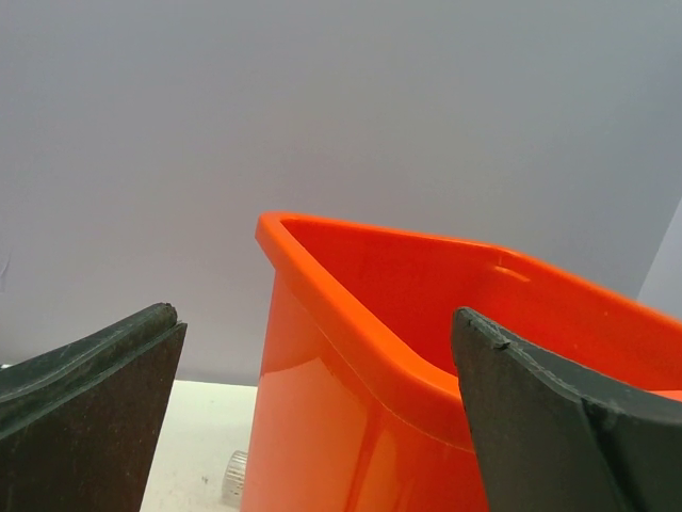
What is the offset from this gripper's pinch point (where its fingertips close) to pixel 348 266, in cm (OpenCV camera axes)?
(1.6, -0.9, 28.6)

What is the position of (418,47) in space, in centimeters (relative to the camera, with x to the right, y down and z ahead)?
(11.8, -31.8, 70.9)

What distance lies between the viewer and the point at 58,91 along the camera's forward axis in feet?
2.002

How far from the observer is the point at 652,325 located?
363 mm

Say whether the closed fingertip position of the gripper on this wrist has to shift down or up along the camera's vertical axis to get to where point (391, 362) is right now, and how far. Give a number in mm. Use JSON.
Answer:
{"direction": "down", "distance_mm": 22}

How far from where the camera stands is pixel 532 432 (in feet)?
0.292

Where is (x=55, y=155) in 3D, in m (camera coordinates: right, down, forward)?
(-0.401, -0.142, 0.634)

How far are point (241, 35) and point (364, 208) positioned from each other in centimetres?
31.8

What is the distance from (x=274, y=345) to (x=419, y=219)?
1.688ft

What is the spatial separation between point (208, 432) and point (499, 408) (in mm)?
644

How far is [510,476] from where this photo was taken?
9.9 centimetres

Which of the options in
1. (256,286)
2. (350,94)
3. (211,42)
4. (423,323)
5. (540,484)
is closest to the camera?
(540,484)

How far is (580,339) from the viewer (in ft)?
1.355

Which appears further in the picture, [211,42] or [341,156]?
[341,156]

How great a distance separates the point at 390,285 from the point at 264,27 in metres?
0.428

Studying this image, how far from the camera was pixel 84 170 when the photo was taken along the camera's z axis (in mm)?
649

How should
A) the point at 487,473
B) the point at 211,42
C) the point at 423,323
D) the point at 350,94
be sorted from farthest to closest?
1. the point at 350,94
2. the point at 211,42
3. the point at 423,323
4. the point at 487,473

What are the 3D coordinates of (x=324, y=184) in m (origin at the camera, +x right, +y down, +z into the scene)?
(-0.027, -0.115, 0.741)

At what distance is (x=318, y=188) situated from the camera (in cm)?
74.1

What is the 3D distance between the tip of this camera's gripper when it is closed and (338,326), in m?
0.069

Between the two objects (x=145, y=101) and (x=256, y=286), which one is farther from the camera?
(x=256, y=286)

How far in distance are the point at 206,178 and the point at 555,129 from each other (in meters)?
0.600

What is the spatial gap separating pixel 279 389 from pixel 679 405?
0.279 meters

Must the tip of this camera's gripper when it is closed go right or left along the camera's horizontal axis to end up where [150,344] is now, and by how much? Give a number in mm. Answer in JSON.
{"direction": "left", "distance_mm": 42}

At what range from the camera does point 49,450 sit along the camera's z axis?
7.9 cm

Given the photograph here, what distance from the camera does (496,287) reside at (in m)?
0.496

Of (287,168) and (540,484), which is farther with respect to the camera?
(287,168)
